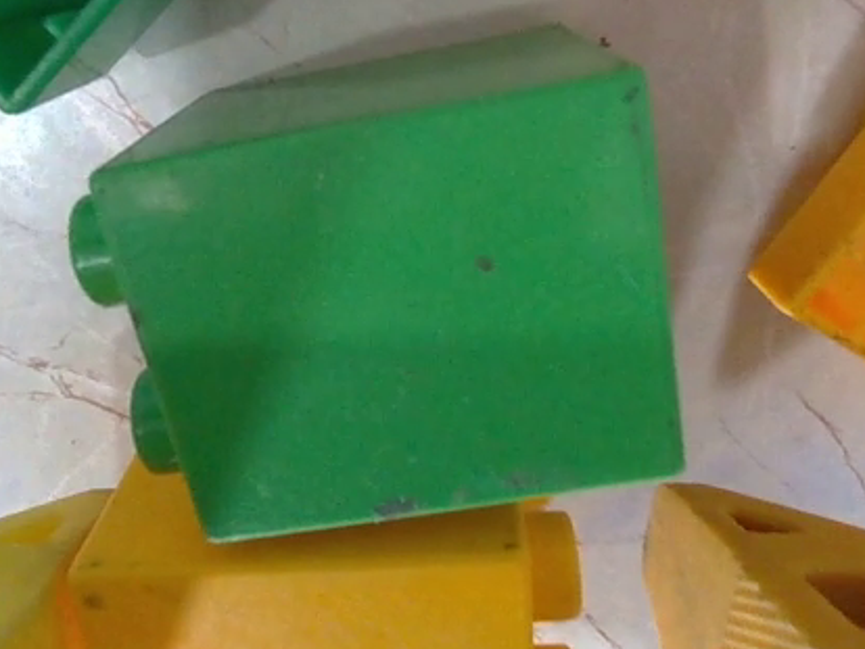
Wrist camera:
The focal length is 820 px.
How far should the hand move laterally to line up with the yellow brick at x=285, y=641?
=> It's 0.9 cm to the left.
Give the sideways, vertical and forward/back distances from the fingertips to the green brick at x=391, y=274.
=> The fingertips need to go 0.1 cm to the left, 4.4 cm up and 1.8 cm back.
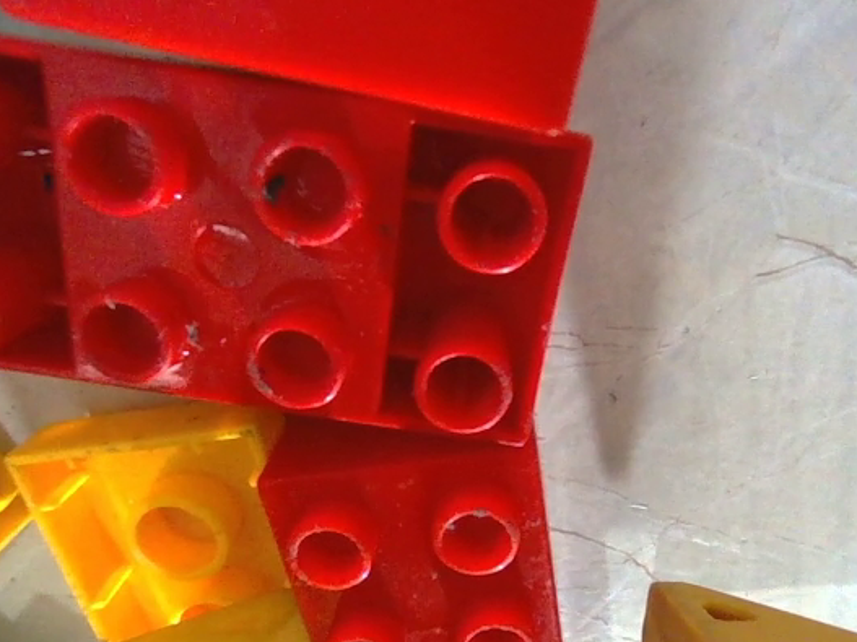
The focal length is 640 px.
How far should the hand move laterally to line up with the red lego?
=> It's 0.7 cm to the left.
